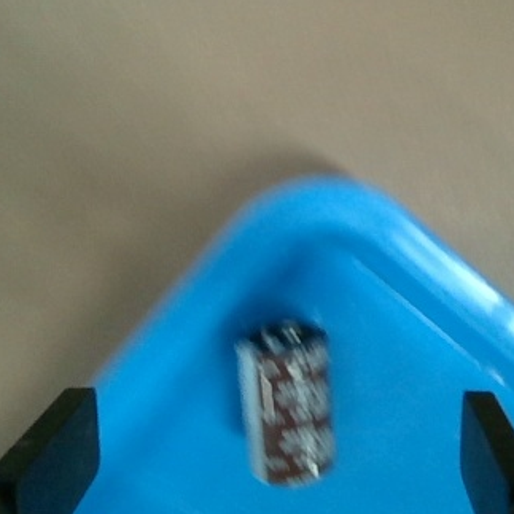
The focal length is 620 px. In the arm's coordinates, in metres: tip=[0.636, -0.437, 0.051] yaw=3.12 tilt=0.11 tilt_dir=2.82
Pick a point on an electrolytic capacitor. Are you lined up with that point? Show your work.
Electrolytic capacitor: pixel (287, 403)
Spot straight below the gripper: (276, 383)
Error right in the image ≈ 0.003 m
Error up in the image ≈ -0.006 m
Image right, in the arm's axes = (cos(yaw), sin(yaw)) = (cos(3.12), sin(3.12)) = (-1.000, 0.022)
Image up, in the arm's axes = (-sin(yaw), cos(yaw)) = (-0.022, -1.000)
Move = error right × image right + error up × image up = 0.003 × (-1.000, 0.022) + (-0.006) × (-0.022, -1.000) = (-0.003, 0.006) m
New position = tip + move = (0.636, -0.437) + (-0.003, 0.006) = (0.633, -0.431) m
Distance to move = √((-0.003)² + 0.006²) = 0.007 m
Lined up (within 0.02 m)? 0.007 < 0.02, so yes
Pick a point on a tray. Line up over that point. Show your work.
Tray: pixel (443, 279)
Spot straight below the gripper: (276, 383)
Error right in the image ≈ 0.051 m
Error up in the image ≈ 0.032 m
Image right, in the arm's axes = (cos(yaw), sin(yaw)) = (cos(3.12), sin(3.12)) = (-1.000, 0.022)
Image up, in the arm's axes = (-sin(yaw), cos(yaw)) = (-0.022, -1.000)
Move = error right × image right + error up × image up = 0.051 × (-1.000, 0.022) + 0.032 × (-0.022, -1.000) = (-0.052, -0.031) m
New position = tip + move = (0.636, -0.437) + (-0.052, -0.031) = (0.584, -0.468) m
Distance to move = √((-0.052)² + (-0.031)²) = 0.061 m
Lined up to begin with (within 0.02 m)? 0.061 ≥ 0.02, so no
